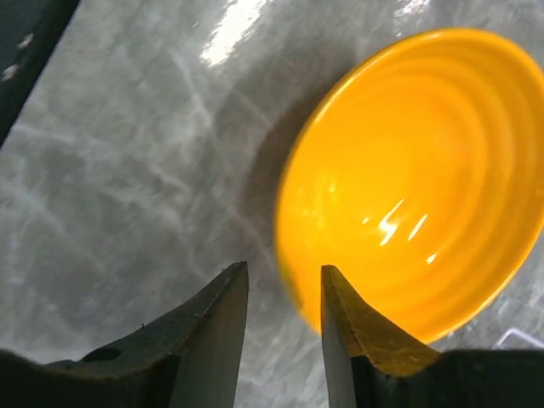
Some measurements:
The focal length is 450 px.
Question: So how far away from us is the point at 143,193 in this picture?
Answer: 17.4 centimetres.

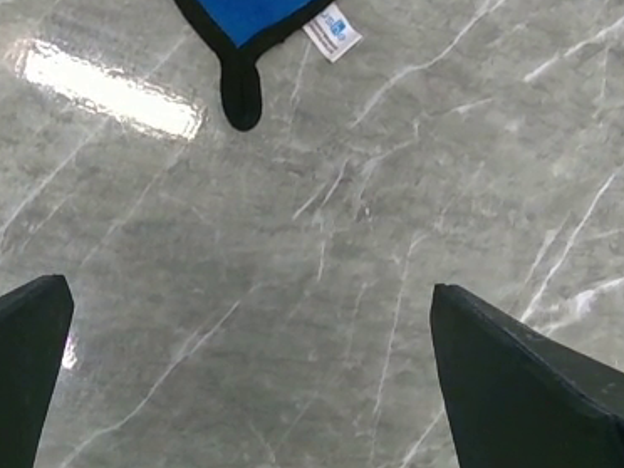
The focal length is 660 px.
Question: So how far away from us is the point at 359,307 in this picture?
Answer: 34.5 centimetres.

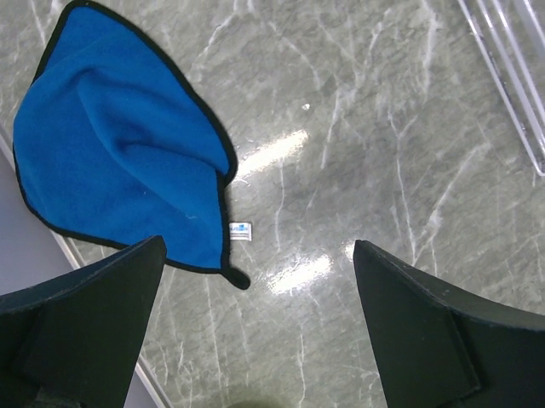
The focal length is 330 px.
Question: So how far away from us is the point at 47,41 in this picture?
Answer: 37.0 centimetres.

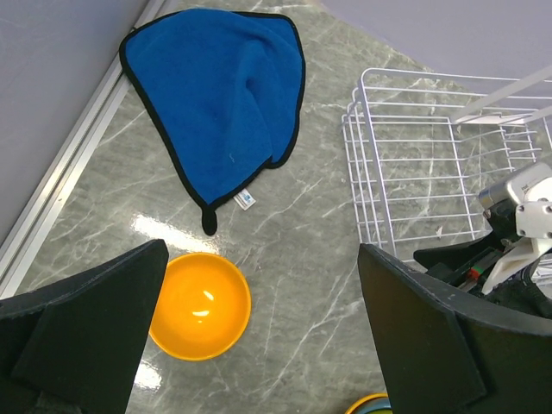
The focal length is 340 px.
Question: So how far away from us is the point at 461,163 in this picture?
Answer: 56.9 centimetres.

